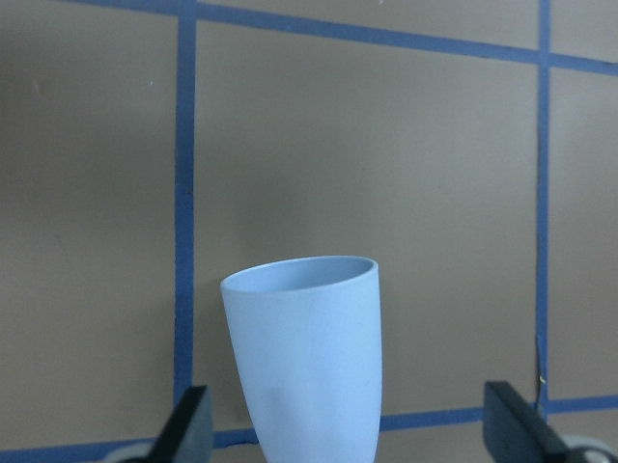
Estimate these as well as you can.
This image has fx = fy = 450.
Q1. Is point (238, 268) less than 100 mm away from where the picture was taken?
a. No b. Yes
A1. a

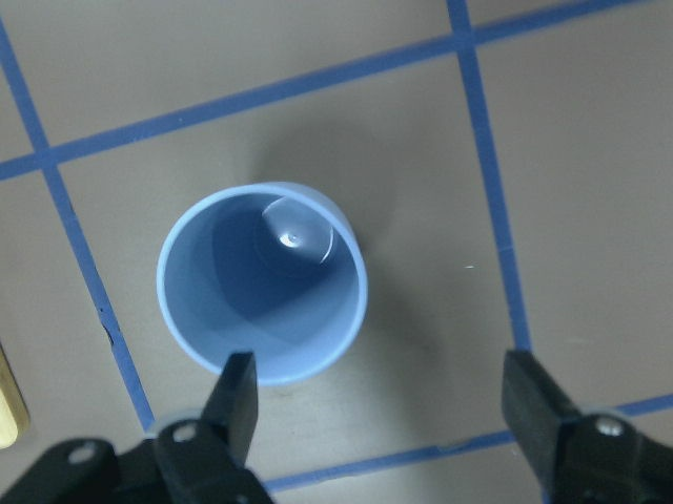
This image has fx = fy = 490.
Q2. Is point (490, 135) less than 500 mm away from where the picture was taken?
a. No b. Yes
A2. b

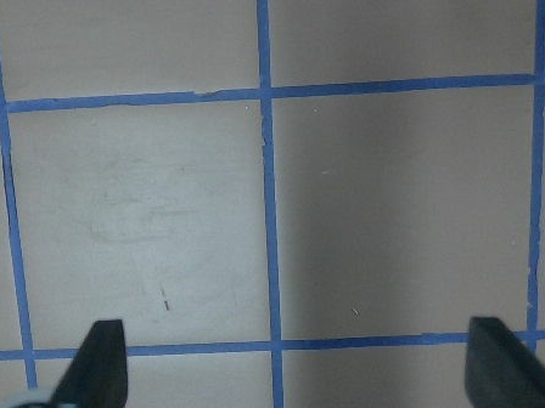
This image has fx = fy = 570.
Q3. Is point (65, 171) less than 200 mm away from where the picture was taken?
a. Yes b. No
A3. b

